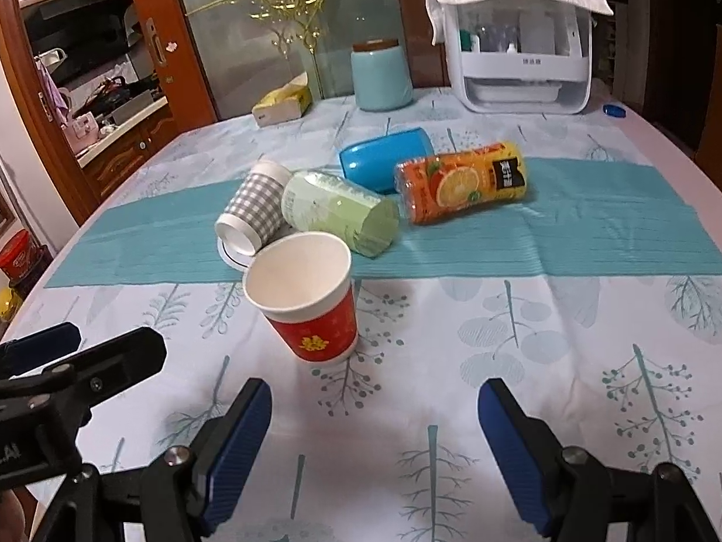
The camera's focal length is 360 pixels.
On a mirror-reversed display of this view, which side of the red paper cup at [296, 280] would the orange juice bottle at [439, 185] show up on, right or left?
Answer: left
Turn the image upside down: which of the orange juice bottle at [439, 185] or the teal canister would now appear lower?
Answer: the teal canister
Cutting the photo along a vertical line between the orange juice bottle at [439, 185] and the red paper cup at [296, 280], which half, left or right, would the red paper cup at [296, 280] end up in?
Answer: left
